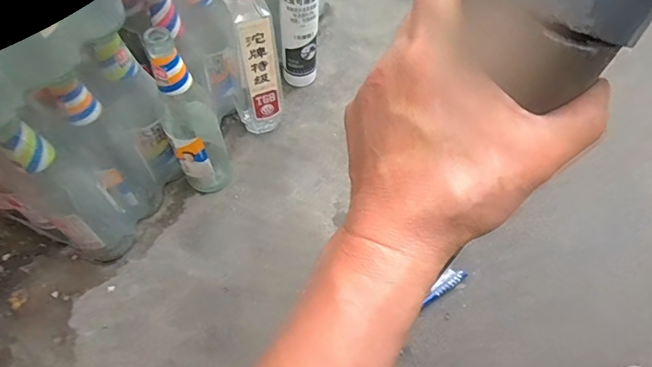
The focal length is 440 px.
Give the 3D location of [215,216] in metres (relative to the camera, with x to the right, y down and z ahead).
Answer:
(-0.162, 0.049, 0.645)

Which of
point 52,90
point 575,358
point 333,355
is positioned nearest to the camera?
point 333,355

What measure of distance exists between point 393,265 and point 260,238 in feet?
1.54

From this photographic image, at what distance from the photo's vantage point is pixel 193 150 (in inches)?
22.26

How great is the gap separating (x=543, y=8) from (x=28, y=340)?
645 mm

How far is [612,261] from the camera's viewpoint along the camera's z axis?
2.128 ft

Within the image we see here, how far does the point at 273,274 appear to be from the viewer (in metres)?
0.61

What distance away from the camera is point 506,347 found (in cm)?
57.7

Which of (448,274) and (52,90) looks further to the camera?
(448,274)

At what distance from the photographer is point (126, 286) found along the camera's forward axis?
588 millimetres

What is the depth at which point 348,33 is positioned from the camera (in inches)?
34.08

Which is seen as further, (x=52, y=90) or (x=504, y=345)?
(x=504, y=345)

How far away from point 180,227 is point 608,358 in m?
0.60

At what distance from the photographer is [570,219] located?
674 mm

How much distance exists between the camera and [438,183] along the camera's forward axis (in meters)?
0.18

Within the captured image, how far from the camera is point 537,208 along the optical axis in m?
0.68

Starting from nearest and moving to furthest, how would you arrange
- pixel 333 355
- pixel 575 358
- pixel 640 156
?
pixel 333 355
pixel 575 358
pixel 640 156

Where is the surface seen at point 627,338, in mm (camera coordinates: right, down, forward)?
(405, 209, 594)

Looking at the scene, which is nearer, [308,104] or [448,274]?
[448,274]

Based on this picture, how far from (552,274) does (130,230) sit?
0.60m

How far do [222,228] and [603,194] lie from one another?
592 millimetres

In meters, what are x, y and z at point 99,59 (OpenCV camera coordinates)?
(-0.245, -0.134, 0.479)

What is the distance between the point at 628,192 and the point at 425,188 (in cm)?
68.0
